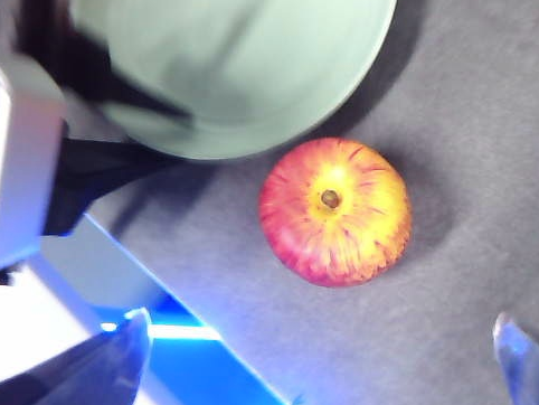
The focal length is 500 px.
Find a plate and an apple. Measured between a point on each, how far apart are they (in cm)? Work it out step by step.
Plate: at (262, 48), depth ≈ 30.5 cm
Apple: at (333, 207), depth ≈ 22.5 cm
Gap in the image plane ≈ 10.8 cm
Depth gap = 30.5 − 22.5 = 8.0 cm
Distance = √(gap in the image plane² + depth gap²) = √(10.8² + 8.0²) = 13.4 cm
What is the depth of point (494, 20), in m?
0.278
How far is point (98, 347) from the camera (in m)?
0.107
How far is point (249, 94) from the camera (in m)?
0.304
